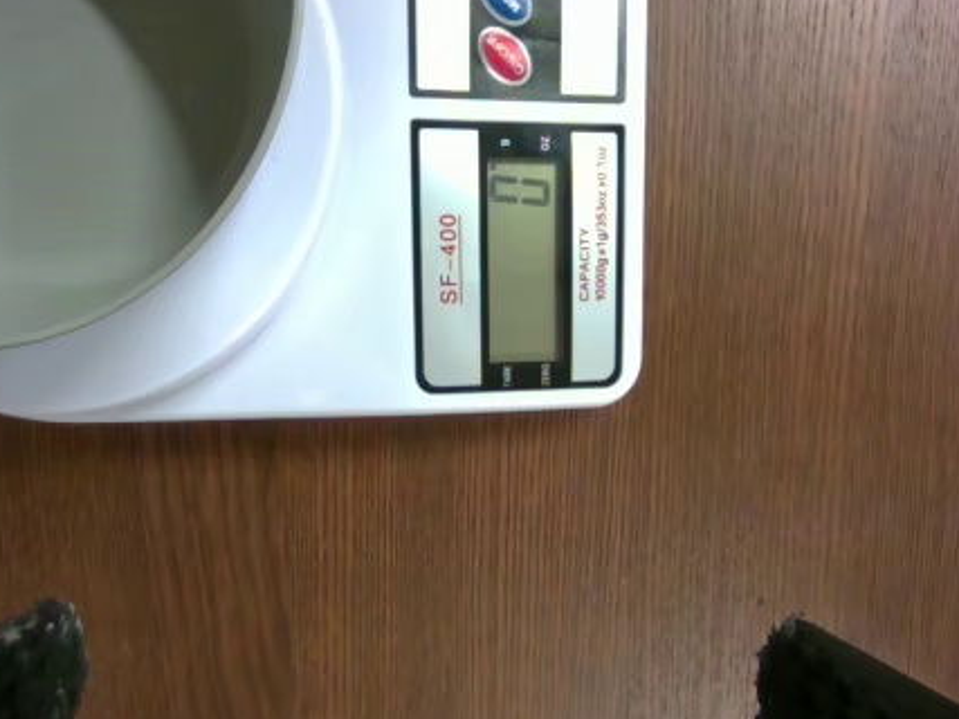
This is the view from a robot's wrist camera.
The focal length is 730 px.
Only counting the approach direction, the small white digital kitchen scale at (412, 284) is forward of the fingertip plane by 109 mm.
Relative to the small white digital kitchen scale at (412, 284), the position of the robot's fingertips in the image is lower.
